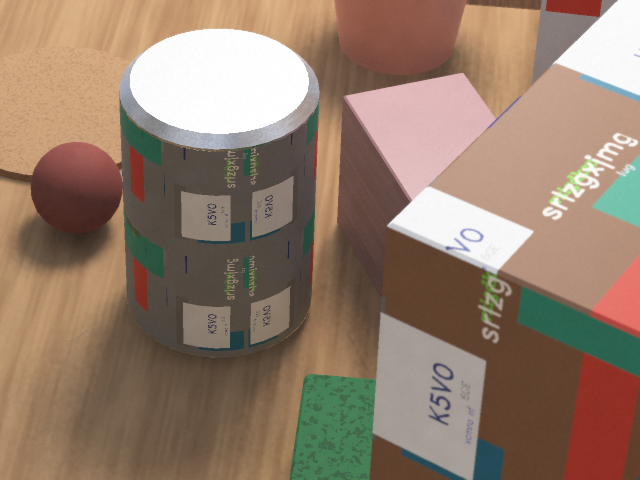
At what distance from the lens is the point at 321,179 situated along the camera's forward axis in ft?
2.919

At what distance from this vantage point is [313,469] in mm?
717

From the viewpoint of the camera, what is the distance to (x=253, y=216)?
0.754m

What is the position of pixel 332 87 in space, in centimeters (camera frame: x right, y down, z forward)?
(0.6, -7.0, 94.2)

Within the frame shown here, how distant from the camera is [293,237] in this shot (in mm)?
775

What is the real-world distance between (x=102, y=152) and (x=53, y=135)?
64 millimetres

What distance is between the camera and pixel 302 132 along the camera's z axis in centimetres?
74.7

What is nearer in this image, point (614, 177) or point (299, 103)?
point (614, 177)

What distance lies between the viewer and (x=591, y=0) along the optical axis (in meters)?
0.871

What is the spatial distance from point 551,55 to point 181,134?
223 mm

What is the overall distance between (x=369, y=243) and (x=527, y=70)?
16.9cm

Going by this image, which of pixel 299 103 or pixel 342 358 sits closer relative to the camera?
pixel 299 103

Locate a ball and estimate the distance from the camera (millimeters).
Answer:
[76, 187], 831 millimeters

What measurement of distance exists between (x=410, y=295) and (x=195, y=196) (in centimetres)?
34.1

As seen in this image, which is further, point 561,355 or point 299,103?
point 299,103

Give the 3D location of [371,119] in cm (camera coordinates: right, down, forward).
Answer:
(2.0, -4.8, 81.2)

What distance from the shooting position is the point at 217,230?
0.755 m

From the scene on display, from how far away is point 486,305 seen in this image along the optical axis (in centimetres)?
40.0
